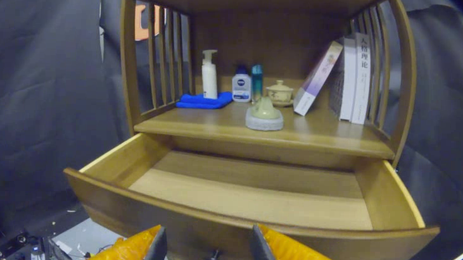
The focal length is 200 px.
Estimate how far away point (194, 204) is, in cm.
35.9
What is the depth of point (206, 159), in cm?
52.5
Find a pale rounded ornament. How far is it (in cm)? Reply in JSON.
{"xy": [264, 114], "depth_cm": 37.9}
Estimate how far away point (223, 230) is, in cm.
17.3
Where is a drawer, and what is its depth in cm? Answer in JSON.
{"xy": [246, 202], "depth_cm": 36.2}
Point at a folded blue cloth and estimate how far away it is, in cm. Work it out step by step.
Position in the image: (202, 102)
Endpoints: (175, 103), (232, 99)
Span in pixels = √((232 - 175)² + (103 - 99)²) = 57 px
Real span ≈ 17.7 cm
Distance from the camera = focal length × real span / span in pixels = 200 × 17.7 / 57 = 62.1 cm
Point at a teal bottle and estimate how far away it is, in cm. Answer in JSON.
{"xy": [256, 80], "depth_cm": 60.2}
